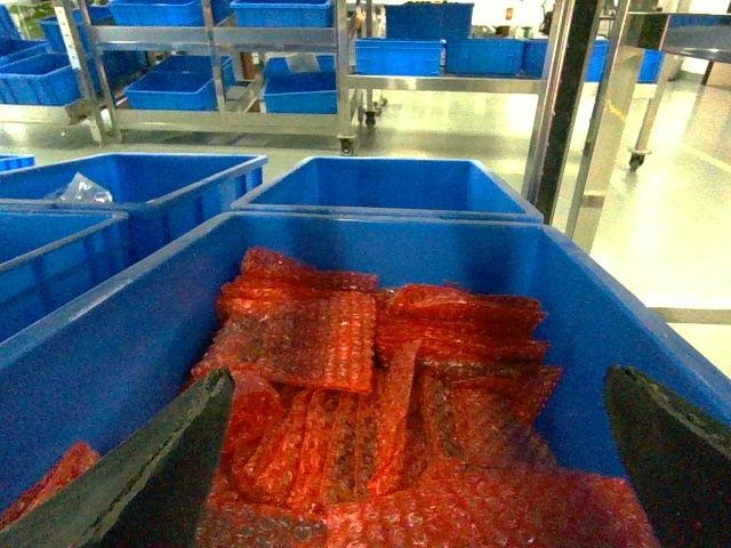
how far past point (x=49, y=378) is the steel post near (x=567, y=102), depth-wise 464 mm.
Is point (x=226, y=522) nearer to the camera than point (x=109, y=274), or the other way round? Point (x=226, y=522).
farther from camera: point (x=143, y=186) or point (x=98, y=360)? Point (x=143, y=186).
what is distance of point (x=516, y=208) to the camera 578 mm.
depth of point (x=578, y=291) 368 mm.
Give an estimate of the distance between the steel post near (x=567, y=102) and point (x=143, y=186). 849 mm.
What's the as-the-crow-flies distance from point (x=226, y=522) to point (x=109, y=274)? 342 mm.
